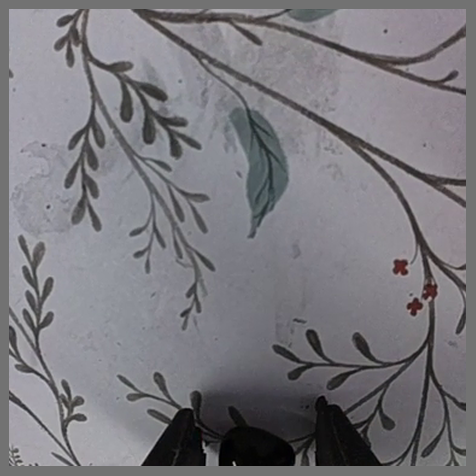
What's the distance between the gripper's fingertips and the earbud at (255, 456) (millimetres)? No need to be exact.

Around 9 mm.

